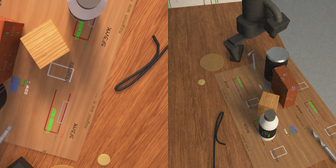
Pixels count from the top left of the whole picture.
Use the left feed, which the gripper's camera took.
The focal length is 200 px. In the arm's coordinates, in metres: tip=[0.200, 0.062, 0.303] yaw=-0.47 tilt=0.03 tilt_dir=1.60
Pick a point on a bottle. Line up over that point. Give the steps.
Bottle: pixel (86, 8)
Where the gripper would land: (72, 61)
Gap right in the image ~ 0.018 m
Gap up in the image ~ 0.075 m
Image right, in the arm's axes = (cos(yaw), sin(yaw)) = (cos(-0.47), sin(-0.47)) = (0.892, -0.453)
Image up, in the arm's axes = (-sin(yaw), cos(yaw)) = (0.453, 0.892)
Move = gap right * image right + gap up * image up = 0.018 * (0.892, -0.453) + 0.075 * (0.453, 0.892) = (0.050, 0.059) m
New position = tip + move = (0.200, 0.062) + (0.050, 0.059) = (0.250, 0.121) m
Distance to move = sqrt(0.050**2 + 0.059**2) = 0.077 m
Already lined up (within 0.02 m)? 0.077 >= 0.02, so no
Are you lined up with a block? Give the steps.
Block: pixel (45, 43)
Where the gripper would land: (72, 61)
Gap right in the image ~ -0.038 m
Gap up in the image ~ 0.036 m
Image right, in the arm's axes = (cos(yaw), sin(yaw)) = (cos(-0.47), sin(-0.47)) = (0.892, -0.453)
Image up, in the arm's axes = (-sin(yaw), cos(yaw)) = (0.453, 0.892)
Move = gap right * image right + gap up * image up = -0.038 * (0.892, -0.453) + 0.036 * (0.453, 0.892) = (-0.018, 0.049) m
New position = tip + move = (0.200, 0.062) + (-0.018, 0.049) = (0.182, 0.111) m
Distance to move = sqrt((-0.018)**2 + 0.049**2) = 0.052 m
Lined up (within 0.02 m)? 0.052 >= 0.02, so no
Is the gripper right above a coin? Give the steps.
Coin: pixel (103, 159)
Where the gripper would land: (72, 61)
Gap right in the image ~ 0.057 m
Gap up in the image ~ -0.198 m
Image right, in the arm's axes = (cos(yaw), sin(yaw)) = (cos(-0.47), sin(-0.47)) = (0.892, -0.453)
Image up, in the arm's axes = (-sin(yaw), cos(yaw)) = (0.453, 0.892)
Move = gap right * image right + gap up * image up = 0.057 * (0.892, -0.453) + (-0.198) * (0.453, 0.892) = (-0.039, -0.202) m
New position = tip + move = (0.200, 0.062) + (-0.039, -0.202) = (0.161, -0.140) m
Distance to move = sqrt((-0.039)**2 + (-0.202)**2) = 0.206 m
Lined up (within 0.02 m)? 0.206 >= 0.02, so no
